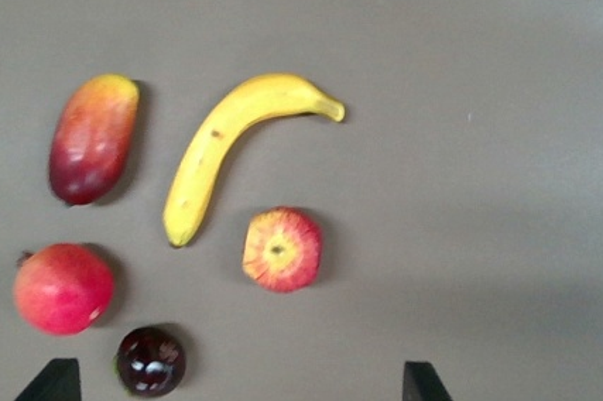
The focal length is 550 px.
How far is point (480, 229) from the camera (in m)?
0.48
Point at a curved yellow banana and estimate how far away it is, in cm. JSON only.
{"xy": [273, 95], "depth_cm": 46.4}
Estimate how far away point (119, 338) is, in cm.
51.0
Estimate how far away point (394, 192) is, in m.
0.48
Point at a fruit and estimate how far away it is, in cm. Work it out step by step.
Position in the image: (91, 144)
Endpoints: (75, 203), (108, 73)
Size in pixels = sqrt((108 - 75)**2 + (203 - 73)**2) = 134 px
Real size ~ 11.6 cm
Depth = focal length * real size / size in pixels = 550 * 11.6 / 134 = 47.6 cm
